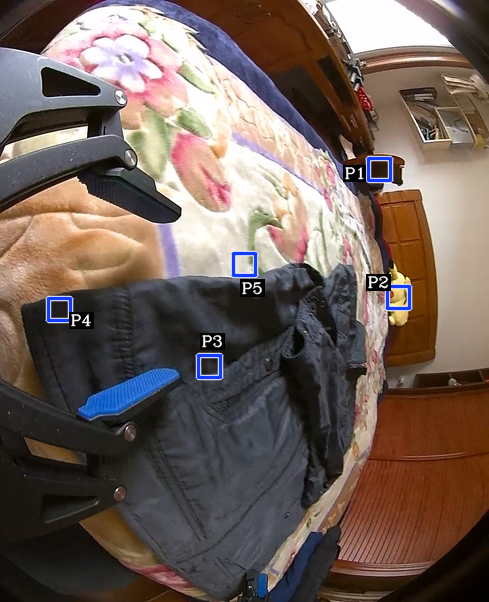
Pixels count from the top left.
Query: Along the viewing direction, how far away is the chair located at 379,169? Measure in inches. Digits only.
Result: 37.2
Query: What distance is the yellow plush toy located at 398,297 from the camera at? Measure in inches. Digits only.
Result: 52.0
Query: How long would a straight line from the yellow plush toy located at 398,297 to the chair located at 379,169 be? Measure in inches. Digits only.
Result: 33.9
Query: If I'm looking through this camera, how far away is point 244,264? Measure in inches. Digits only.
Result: 8.9
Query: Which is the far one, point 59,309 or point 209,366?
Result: point 209,366
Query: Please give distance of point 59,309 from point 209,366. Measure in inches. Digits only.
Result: 4.0
